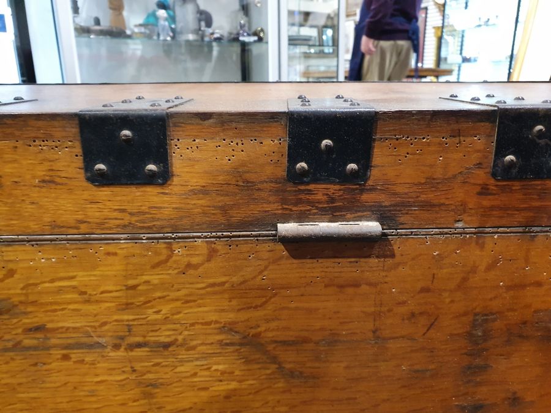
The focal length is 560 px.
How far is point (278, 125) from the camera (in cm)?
147.8
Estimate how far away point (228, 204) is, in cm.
152.4
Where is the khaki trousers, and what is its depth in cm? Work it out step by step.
Location: (388, 61)
Opposite edges: (362, 76), (411, 48)
Size in pixels = sqrt((411 - 362)**2 + (76 - 48)**2) = 56 px
Actual size ~ 38.0 cm
Distance = focal length * actual size / size in pixels = 560 * 38.0 / 56 = 380.0 cm
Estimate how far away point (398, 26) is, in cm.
365.9
